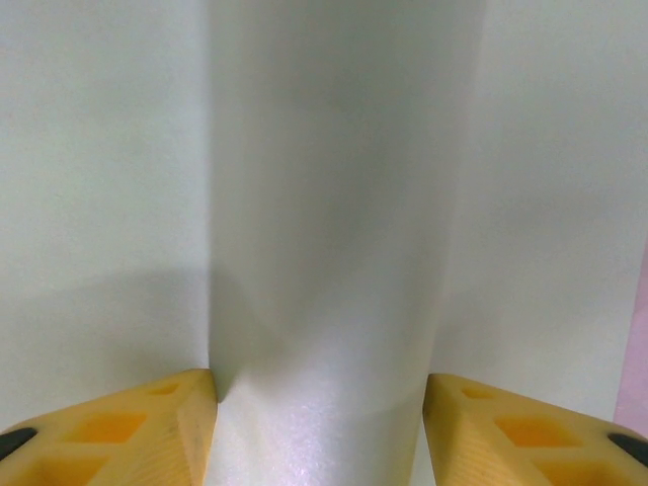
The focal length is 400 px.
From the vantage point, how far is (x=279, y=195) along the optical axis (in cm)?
6.9

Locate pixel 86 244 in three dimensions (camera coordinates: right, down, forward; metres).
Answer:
(-0.047, 0.000, 0.080)

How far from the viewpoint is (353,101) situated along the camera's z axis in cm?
6.4

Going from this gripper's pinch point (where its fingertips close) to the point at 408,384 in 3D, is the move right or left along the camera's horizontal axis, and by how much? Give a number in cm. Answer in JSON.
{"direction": "right", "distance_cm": 1.8}

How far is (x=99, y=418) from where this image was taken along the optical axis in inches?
2.78

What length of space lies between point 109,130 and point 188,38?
0.02 metres

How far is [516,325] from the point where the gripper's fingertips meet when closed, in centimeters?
5.2

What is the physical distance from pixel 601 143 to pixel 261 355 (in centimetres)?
8.5

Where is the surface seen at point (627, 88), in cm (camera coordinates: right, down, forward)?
(6.4, -3.3, 8.2)

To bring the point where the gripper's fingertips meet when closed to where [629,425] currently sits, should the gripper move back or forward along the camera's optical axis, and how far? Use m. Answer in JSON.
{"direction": "forward", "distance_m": 0.023}

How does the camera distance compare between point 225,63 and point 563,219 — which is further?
point 563,219

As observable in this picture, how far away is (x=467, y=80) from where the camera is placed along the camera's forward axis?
0.245ft

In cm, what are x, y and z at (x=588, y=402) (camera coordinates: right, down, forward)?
(7.7, 4.4, 11.2)

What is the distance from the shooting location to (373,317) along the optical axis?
7.4cm

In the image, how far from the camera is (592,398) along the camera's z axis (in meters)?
0.11

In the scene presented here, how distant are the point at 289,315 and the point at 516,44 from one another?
0.223 ft

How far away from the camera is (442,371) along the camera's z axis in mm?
102

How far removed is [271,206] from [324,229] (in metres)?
0.01

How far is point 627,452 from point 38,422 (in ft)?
0.31

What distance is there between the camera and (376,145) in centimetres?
6.7

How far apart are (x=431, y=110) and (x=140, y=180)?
5.6cm

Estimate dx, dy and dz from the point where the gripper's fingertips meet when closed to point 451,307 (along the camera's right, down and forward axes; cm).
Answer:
(3.1, -2.0, 0.2)

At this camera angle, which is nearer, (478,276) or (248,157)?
(248,157)

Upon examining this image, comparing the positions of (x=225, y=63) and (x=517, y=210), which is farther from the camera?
(x=517, y=210)

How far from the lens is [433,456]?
88 mm
